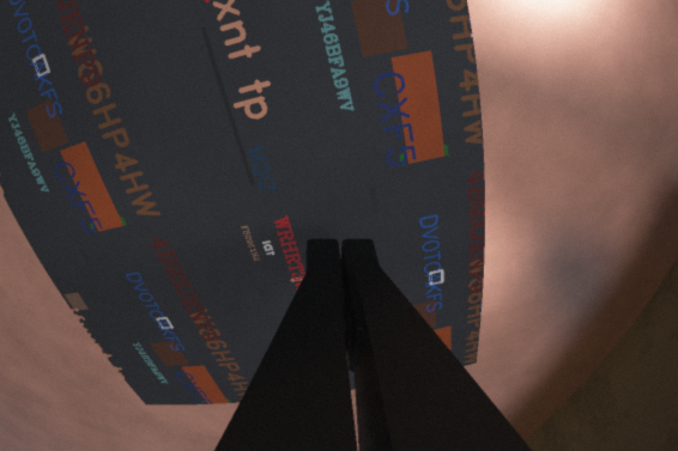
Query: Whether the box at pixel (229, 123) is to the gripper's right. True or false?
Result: False.
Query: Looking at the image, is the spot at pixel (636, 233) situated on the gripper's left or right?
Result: Right.
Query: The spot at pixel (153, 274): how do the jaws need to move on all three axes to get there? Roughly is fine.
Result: Left 7 centimetres, down 2 centimetres and forward 1 centimetre.
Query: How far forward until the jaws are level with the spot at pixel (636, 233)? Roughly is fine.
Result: 6 centimetres.
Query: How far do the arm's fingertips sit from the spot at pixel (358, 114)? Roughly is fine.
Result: 4 centimetres.
